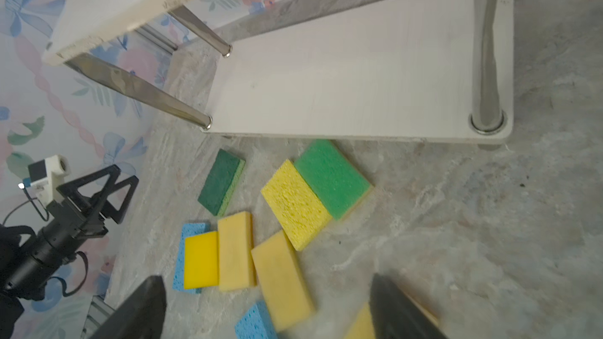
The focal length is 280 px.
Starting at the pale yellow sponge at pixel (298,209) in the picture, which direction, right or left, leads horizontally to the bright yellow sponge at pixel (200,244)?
Left.
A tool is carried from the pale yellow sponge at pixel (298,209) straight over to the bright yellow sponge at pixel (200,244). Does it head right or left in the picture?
Left.
